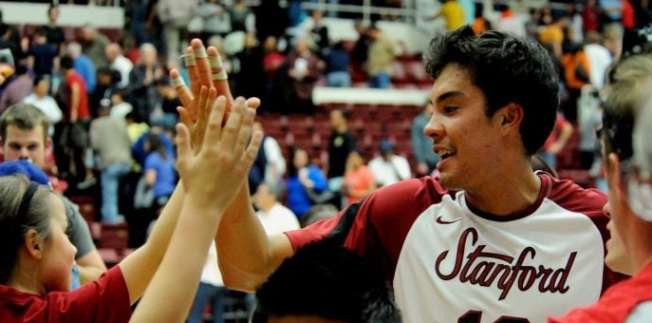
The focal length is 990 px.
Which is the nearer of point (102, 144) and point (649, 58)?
point (649, 58)

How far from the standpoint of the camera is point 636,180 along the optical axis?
151 cm

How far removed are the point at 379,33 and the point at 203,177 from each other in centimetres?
1583

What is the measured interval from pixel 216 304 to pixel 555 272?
669 cm

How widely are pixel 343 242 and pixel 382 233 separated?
124 mm

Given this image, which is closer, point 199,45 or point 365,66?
point 199,45

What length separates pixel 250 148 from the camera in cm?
199

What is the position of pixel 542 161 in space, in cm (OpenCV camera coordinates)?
(98, 0, 447)

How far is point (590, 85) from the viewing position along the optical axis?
16164mm

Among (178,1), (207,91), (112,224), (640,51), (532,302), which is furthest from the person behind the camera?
(178,1)

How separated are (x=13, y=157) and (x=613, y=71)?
355cm

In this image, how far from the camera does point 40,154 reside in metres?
4.74

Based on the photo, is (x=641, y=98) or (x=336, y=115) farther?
(x=336, y=115)

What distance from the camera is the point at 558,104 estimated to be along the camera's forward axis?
10.1 ft

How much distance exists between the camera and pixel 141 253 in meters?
2.66

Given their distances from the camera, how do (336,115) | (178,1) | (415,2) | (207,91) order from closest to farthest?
(207,91)
(336,115)
(178,1)
(415,2)

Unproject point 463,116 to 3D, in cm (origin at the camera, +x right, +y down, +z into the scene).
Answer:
(41, -14, 296)

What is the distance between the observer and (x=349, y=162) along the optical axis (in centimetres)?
1253

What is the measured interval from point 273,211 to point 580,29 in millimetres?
12337

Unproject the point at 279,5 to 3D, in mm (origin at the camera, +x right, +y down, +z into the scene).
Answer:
(-798, -2678, 16936)

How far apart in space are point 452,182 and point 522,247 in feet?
0.91

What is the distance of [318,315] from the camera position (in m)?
1.92

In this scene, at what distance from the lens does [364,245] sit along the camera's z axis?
297 cm
